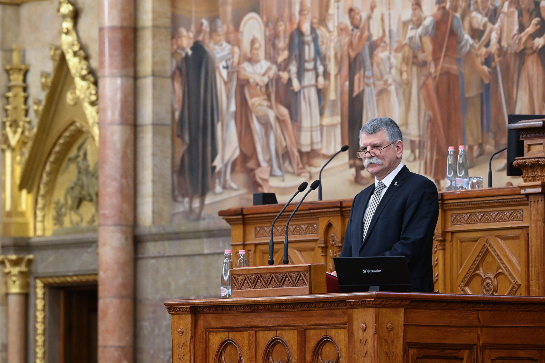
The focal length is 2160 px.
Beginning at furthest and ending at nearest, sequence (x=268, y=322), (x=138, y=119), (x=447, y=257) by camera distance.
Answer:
(x=138, y=119) > (x=447, y=257) > (x=268, y=322)

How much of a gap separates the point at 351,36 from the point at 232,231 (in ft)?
14.1

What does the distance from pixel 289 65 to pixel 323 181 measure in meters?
1.63

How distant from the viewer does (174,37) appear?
83.1 ft

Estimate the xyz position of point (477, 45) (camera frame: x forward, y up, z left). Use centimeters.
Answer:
(2105, 133, -200)

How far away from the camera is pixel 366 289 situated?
430 inches

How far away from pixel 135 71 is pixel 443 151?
17.2 feet

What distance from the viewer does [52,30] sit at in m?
27.5

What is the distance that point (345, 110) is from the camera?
22820 mm

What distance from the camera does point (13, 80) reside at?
90.6 feet

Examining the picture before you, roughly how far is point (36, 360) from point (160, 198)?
3.14 metres

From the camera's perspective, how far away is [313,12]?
23476mm

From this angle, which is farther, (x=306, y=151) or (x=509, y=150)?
(x=306, y=151)

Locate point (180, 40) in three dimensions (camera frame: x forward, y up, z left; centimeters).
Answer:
(2526, 165, 107)

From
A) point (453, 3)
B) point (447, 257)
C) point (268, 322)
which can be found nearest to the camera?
point (268, 322)

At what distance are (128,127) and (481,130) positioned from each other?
544cm

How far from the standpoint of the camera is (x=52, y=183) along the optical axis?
27.6m

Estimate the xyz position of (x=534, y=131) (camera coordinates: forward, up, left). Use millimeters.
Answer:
(13873, 319, -1683)

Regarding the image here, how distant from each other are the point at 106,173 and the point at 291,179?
2.40 meters

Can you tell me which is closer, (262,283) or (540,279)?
(262,283)

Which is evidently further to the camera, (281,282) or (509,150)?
(509,150)

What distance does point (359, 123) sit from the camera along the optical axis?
74.1 ft

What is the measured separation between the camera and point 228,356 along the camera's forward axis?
11.7 meters
